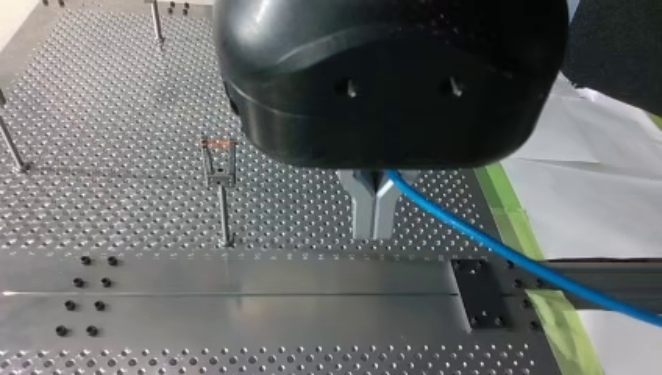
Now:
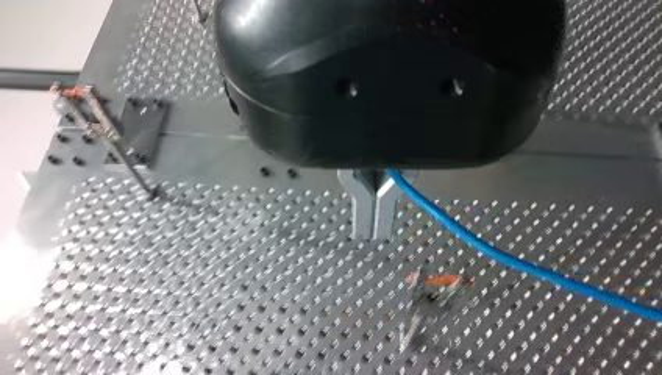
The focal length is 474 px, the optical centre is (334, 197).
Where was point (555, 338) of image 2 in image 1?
out of view
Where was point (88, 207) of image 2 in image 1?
out of view
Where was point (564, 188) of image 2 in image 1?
[367, 328]
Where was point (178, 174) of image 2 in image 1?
out of view
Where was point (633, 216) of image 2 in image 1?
[428, 352]
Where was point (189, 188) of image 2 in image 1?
out of view
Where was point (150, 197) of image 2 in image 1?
out of view
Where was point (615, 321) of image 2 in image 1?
out of view
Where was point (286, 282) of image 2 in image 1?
out of view
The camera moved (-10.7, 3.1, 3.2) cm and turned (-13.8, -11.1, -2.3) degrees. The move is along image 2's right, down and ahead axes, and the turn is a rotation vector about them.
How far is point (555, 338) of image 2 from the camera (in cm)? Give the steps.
Same point in image 1: out of view, so can't triangulate
Depth ≈ 43.8 cm
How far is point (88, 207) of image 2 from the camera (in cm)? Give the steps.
Same point in image 1: out of view, so can't triangulate
Depth ≈ 51.1 cm
